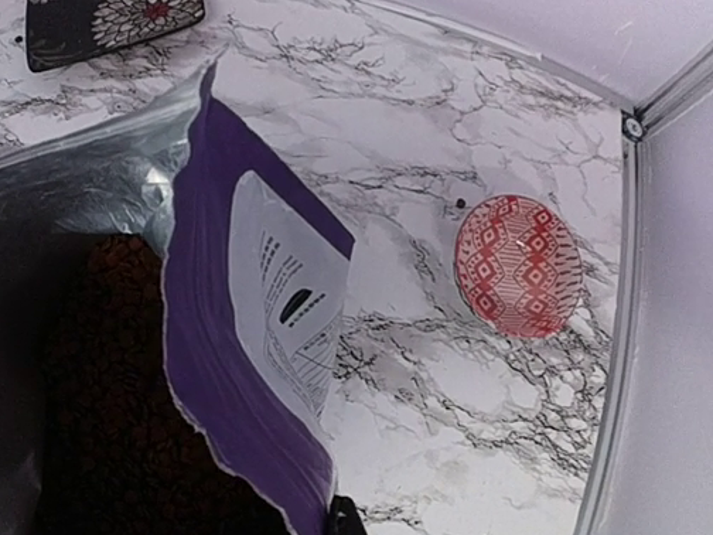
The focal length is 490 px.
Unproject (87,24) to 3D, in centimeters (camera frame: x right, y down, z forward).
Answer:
(-28.1, -26.0, 41.8)

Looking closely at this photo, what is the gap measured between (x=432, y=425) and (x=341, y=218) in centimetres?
18.9

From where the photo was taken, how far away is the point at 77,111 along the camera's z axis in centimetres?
40.1

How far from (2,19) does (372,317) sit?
1.781ft

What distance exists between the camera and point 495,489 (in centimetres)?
37.9

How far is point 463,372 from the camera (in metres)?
0.401

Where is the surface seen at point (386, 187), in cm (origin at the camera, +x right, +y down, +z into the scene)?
(2.7, -7.1, 43.3)

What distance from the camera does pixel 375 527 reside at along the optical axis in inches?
13.93

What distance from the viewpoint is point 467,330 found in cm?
41.1

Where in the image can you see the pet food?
(119, 363)

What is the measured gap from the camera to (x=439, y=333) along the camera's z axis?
40.6 cm

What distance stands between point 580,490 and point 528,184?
0.980 feet

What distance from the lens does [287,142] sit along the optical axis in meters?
0.428

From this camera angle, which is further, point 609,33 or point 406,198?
point 609,33

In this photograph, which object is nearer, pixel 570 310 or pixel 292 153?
pixel 570 310

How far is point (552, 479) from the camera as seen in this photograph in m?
0.390

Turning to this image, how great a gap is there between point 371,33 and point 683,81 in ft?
1.242

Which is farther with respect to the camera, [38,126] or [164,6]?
[164,6]
